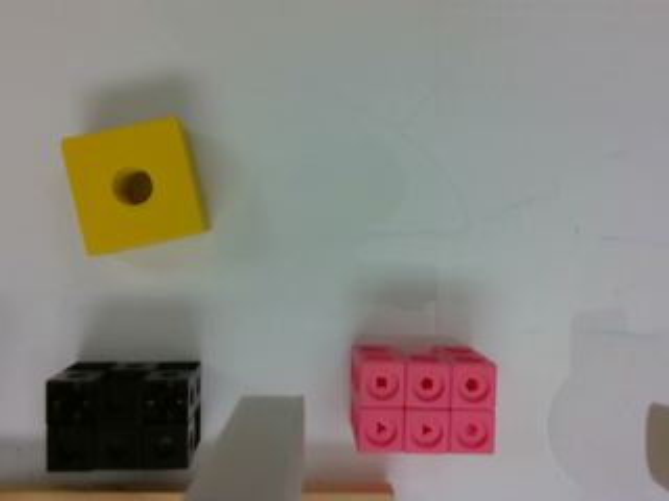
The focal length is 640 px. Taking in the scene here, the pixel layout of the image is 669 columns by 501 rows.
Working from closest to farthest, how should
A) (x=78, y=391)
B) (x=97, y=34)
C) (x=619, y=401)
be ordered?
(x=78, y=391), (x=97, y=34), (x=619, y=401)

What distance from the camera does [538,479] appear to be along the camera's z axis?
1.042 feet

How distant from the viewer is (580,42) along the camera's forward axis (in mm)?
313

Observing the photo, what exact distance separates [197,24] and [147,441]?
0.188 meters

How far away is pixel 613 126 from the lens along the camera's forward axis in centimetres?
31.5

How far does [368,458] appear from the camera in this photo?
12.26 inches

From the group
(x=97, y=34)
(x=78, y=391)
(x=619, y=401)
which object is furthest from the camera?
(x=619, y=401)

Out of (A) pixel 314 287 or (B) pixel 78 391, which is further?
(A) pixel 314 287

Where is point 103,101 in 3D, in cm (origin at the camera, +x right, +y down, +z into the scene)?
(-10.7, -6.9, 29.9)

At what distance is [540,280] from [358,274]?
0.089m

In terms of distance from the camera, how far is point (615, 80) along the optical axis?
315mm

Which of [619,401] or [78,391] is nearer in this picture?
[78,391]

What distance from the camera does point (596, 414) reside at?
0.319 meters

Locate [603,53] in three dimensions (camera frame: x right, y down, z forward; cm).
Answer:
(13.0, -9.5, 31.4)

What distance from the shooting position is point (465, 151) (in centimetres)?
31.1

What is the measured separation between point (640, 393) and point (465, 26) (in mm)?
200

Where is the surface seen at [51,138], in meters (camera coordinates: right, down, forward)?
(-0.131, -0.051, 0.298)

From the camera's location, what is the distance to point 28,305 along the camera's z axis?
29.9 cm

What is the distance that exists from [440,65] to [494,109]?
0.034 meters

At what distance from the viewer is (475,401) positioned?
275 mm

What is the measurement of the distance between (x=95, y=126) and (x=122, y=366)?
11.1 centimetres

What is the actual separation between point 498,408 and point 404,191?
11.6 cm
